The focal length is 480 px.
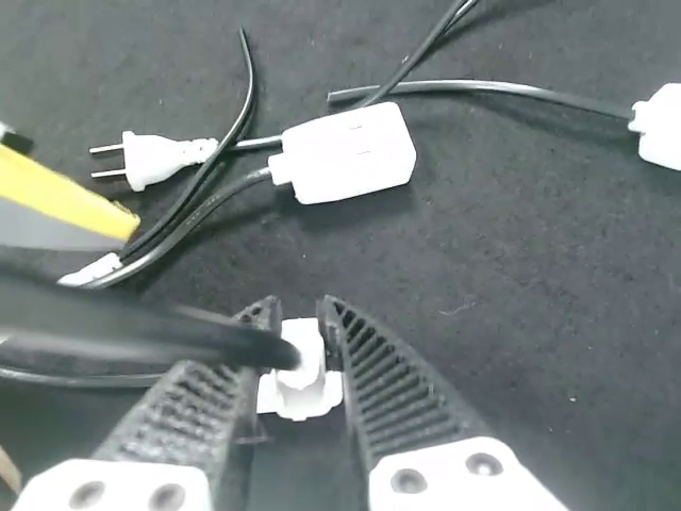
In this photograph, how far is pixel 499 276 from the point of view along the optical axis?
189mm

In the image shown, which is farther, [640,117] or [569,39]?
[569,39]

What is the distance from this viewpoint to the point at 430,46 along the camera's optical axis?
0.732ft

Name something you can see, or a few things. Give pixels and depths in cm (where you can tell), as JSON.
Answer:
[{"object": "white outlet socket", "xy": [301, 385], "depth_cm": 11.6}, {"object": "black cord", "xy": [138, 336]}]

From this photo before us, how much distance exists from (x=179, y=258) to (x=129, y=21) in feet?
0.41

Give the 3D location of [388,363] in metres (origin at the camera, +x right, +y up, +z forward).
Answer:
(0.012, -0.025, 0.104)

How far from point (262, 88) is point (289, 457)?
156mm

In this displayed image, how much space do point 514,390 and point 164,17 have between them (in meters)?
0.23

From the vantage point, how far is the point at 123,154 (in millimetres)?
214

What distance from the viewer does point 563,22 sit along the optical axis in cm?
22.4

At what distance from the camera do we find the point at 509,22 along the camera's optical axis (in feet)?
0.74

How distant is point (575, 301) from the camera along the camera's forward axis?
18.5 centimetres

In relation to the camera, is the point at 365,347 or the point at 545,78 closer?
the point at 365,347

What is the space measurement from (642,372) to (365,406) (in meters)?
0.14

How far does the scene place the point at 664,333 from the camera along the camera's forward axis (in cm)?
18.0

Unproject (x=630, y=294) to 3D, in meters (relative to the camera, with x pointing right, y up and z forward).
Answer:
(0.113, -0.018, 0.185)

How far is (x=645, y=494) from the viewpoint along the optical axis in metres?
0.16

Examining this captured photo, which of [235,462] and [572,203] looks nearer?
[235,462]
